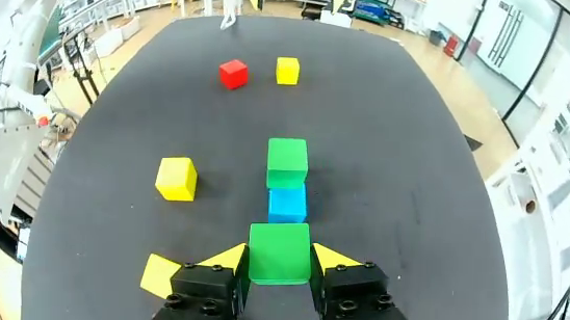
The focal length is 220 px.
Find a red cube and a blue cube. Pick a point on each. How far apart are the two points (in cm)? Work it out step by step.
Red cube: pixel (233, 71), depth ≈ 27.7 cm
Blue cube: pixel (286, 203), depth ≈ 17.8 cm
Gap across the image ≈ 17.8 cm
Depth gap = 27.7 - 17.8 = 9.9 cm
Distance = √(gap across the image² + depth gap²) = √(17.8² + 9.9²) = 20.4 cm
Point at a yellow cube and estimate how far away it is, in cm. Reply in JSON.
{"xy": [178, 175], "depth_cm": 17.8}
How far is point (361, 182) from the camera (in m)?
0.23
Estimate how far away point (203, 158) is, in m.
0.23
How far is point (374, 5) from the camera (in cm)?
291.4
